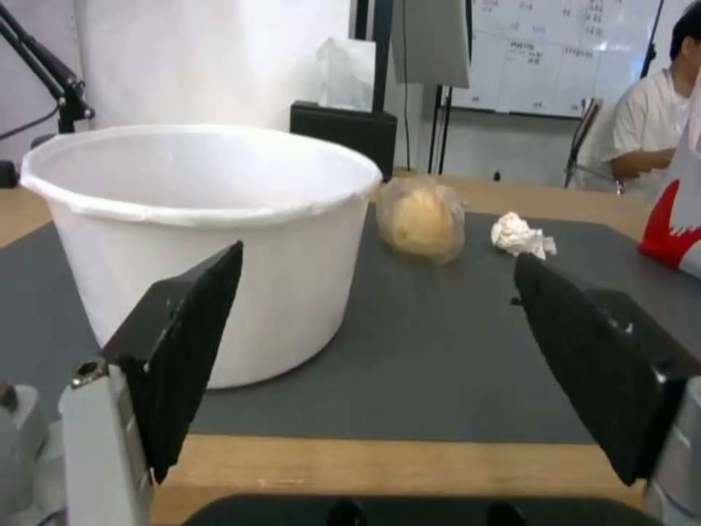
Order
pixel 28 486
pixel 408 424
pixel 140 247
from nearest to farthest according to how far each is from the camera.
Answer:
pixel 28 486
pixel 140 247
pixel 408 424

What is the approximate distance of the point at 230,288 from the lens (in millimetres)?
119

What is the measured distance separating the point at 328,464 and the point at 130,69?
81.1 centimetres

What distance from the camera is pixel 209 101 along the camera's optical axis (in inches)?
29.81

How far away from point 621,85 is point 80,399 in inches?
147.95

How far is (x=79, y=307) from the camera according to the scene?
0.264 meters

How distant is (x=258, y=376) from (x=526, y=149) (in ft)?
11.061

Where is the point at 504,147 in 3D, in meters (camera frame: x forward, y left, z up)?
(3.049, -1.335, 0.762)

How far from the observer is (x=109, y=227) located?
16.7 cm

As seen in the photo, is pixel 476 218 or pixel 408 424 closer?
pixel 408 424

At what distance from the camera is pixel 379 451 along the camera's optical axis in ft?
0.635

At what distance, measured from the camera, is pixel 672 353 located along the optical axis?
0.260 feet

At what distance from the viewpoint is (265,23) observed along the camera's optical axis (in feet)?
2.353

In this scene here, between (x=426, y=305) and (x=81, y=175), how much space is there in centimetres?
28.7

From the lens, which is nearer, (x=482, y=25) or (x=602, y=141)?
(x=602, y=141)

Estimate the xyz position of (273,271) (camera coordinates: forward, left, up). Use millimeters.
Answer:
(191, 41, -3)

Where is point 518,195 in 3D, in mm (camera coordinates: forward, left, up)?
(749, -359, 110)

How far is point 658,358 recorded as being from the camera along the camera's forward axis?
3.07 inches

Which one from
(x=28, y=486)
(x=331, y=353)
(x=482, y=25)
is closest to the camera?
(x=28, y=486)

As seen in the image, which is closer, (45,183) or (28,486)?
(28,486)

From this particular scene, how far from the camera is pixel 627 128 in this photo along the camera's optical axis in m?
1.883

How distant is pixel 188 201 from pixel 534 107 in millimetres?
3086

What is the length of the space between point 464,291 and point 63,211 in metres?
0.320
